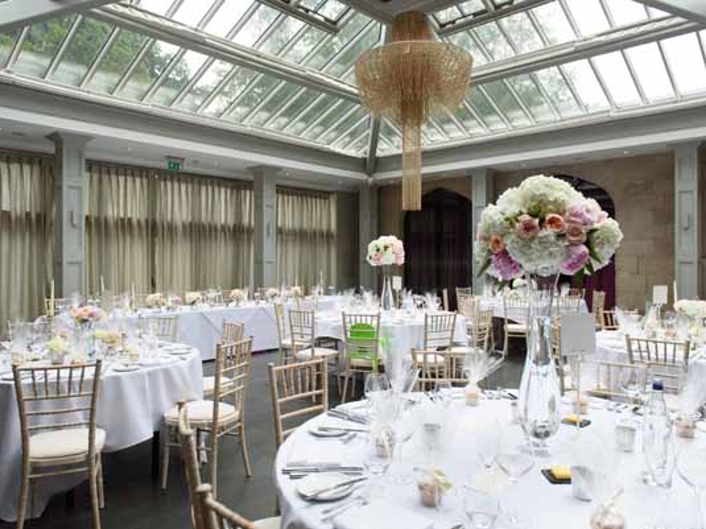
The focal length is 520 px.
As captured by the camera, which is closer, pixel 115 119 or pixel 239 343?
pixel 239 343

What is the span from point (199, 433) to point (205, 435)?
596 mm

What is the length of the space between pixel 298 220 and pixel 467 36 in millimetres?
7046

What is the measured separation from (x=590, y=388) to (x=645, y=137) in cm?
847

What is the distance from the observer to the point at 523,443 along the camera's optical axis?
193 centimetres

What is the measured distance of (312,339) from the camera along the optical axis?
254 inches

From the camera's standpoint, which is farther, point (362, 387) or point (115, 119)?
point (115, 119)

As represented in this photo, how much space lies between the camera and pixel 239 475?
3.97 metres

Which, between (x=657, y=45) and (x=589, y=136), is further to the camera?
(x=589, y=136)

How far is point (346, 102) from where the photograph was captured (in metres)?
11.0

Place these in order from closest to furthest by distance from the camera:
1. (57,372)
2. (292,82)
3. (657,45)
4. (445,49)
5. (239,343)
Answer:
(57,372), (239,343), (445,49), (657,45), (292,82)

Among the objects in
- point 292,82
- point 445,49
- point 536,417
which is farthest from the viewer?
point 292,82

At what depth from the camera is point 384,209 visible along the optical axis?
14631 millimetres

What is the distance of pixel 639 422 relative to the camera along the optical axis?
2.41 meters

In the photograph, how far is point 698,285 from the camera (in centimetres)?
947

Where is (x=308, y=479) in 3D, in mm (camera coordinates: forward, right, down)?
(1852, -158, 763)

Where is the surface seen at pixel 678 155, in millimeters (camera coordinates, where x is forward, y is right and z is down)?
(9373, 5954, -2001)

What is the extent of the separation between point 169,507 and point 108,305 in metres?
2.72

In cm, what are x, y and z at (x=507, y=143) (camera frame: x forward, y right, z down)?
(1122, 335, -263)

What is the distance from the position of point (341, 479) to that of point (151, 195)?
35.2 feet

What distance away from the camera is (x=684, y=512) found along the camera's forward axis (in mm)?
1353

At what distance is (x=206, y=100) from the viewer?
958 cm

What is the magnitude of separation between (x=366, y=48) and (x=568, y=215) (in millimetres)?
8045
